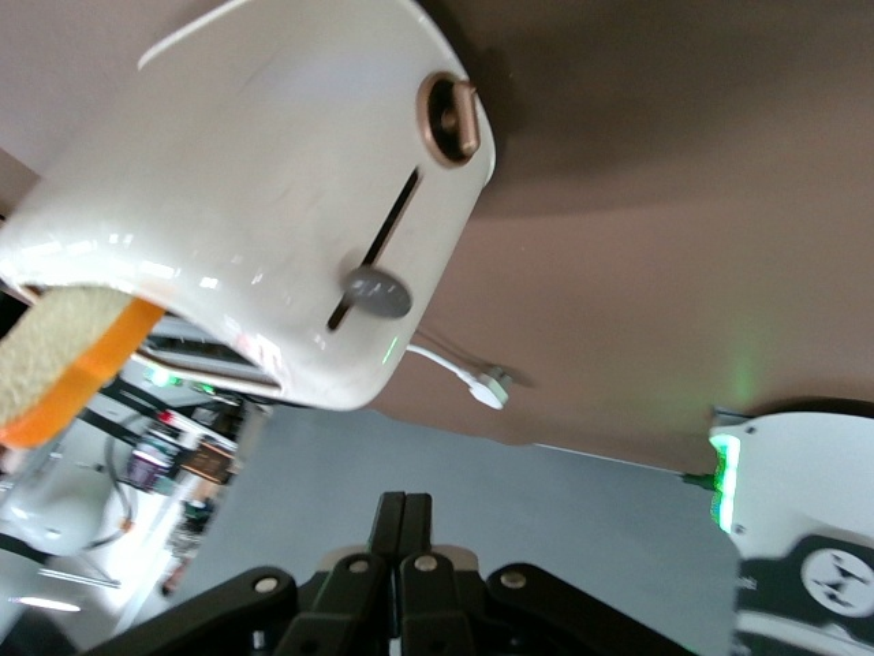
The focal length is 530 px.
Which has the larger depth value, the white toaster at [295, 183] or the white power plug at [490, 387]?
The white power plug.
